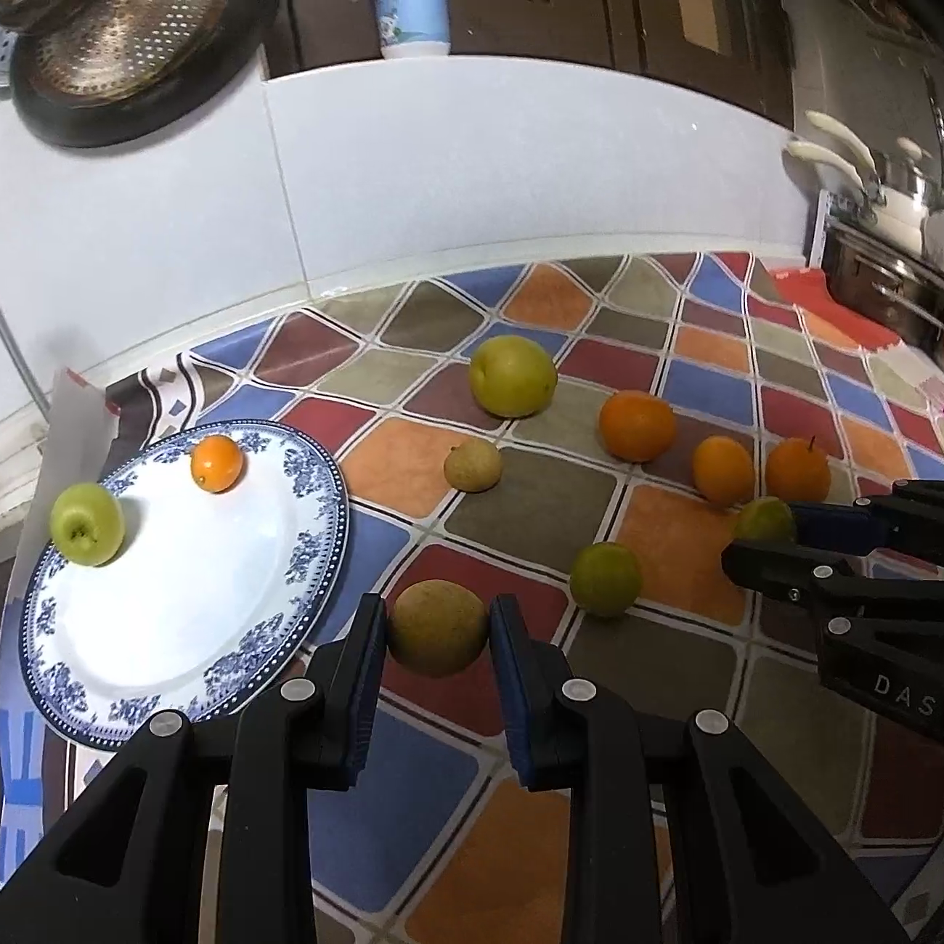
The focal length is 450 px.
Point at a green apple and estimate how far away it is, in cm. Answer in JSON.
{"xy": [513, 372], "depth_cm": 23.6}
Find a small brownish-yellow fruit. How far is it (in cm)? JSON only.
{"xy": [436, 617], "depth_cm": 11.4}
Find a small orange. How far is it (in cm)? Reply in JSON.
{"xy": [218, 460], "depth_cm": 23.1}
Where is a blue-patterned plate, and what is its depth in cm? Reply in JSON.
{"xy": [214, 588], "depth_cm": 19.4}
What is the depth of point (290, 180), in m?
0.28
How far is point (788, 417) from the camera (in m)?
0.24
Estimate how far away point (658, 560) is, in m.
0.18
